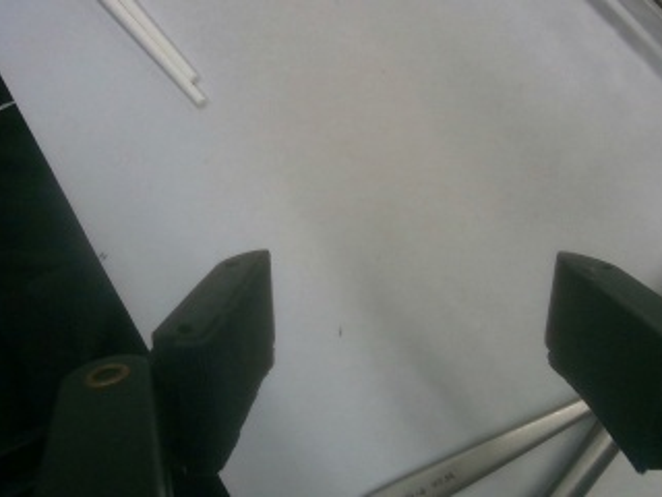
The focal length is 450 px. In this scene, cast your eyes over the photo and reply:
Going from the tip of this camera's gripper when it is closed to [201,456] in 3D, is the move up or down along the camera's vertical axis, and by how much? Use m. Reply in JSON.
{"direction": "down", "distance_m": 0.026}

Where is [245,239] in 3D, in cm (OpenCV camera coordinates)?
(-3.3, -0.4, 18.1)

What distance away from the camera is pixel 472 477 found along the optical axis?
0.152 metres

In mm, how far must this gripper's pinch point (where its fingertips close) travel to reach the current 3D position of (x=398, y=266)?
64

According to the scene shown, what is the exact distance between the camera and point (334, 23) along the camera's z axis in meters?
0.204

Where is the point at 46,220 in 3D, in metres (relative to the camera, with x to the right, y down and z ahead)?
(-0.144, -0.014, 0.242)

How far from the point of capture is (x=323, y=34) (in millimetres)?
203

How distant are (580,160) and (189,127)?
0.542 ft

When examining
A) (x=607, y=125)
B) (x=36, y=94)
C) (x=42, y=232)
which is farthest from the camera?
(x=42, y=232)

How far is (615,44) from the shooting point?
19.2cm

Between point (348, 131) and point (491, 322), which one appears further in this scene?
point (348, 131)

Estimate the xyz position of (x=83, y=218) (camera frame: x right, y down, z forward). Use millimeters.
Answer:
(-98, -12, 188)

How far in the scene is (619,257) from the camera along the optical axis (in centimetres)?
16.9

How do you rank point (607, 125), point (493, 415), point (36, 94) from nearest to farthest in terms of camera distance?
1. point (493, 415)
2. point (607, 125)
3. point (36, 94)

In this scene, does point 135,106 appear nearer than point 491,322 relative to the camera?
No

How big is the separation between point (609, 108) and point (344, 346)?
0.152 metres

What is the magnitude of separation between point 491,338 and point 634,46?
0.149 metres

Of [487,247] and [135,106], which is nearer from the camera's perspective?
[487,247]

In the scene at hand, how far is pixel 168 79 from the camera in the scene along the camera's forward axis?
0.202m

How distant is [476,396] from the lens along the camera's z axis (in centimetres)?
16.1

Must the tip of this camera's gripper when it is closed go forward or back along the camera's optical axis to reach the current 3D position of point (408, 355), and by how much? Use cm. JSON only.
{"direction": "forward", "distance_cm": 5.5}

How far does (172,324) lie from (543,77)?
0.616 feet

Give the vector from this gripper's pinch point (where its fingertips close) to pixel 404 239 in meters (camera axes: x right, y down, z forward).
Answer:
(0.011, -0.010, 0.066)

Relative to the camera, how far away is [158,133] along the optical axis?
7.70 inches

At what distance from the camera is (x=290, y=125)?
7.58 inches

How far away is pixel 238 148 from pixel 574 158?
5.53 inches

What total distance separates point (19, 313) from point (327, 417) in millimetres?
164
